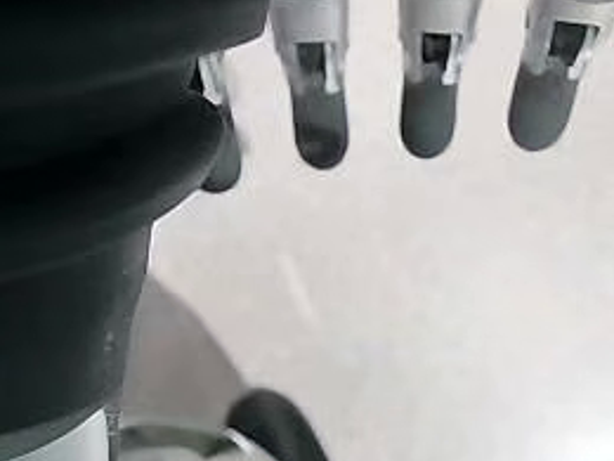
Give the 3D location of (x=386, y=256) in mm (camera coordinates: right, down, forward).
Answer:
(61, 21, 552)

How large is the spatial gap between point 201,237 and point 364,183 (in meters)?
0.14

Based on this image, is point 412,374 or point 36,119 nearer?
point 36,119

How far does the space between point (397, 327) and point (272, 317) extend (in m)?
0.10

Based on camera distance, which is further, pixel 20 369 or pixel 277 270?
pixel 277 270

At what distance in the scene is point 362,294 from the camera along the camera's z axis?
55.3 centimetres

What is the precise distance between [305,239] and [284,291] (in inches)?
1.73

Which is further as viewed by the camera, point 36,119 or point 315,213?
point 315,213

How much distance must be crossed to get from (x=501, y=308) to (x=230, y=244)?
0.716 ft

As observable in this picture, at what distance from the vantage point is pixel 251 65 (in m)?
0.60

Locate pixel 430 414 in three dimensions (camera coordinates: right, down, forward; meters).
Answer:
(0.092, 0.137, 0.527)

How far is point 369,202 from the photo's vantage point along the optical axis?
0.56 meters

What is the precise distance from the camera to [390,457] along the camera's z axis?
52.8cm

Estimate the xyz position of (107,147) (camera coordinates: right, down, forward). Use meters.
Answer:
(-0.017, -0.007, 0.066)

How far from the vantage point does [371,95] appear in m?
0.57

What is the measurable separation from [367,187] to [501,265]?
12.0cm

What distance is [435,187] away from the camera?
54.9 cm

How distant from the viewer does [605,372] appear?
0.50m

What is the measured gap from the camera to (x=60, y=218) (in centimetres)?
6.3

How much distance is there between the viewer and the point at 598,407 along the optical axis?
0.50 meters

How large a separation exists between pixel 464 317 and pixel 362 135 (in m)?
0.16
